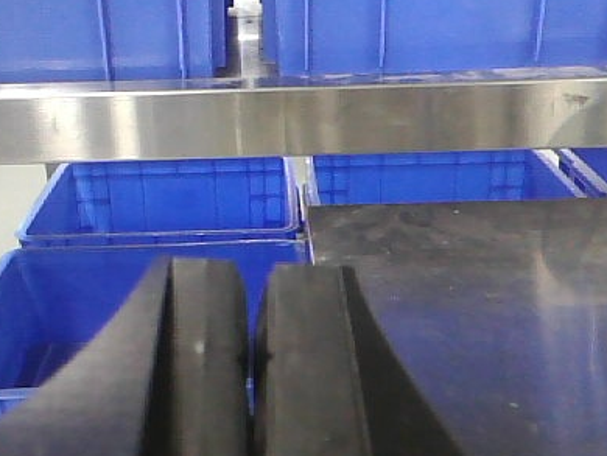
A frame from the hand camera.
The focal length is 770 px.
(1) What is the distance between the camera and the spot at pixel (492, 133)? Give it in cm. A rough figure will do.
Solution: 64
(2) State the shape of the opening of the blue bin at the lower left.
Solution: It looks roughly rectangular, though the gripper hides part of it.
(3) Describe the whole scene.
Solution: Several blue plastic bins sit around a dark, shiny work surface, with a metal ledge running across the view and more blue containers above it. Two dark gripper fingers reach in from the bottom of the photo. The bins in view look empty.
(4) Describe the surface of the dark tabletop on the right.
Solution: It is smooth and somewhat shiny, with blurry reflections and small specks or scuffs.
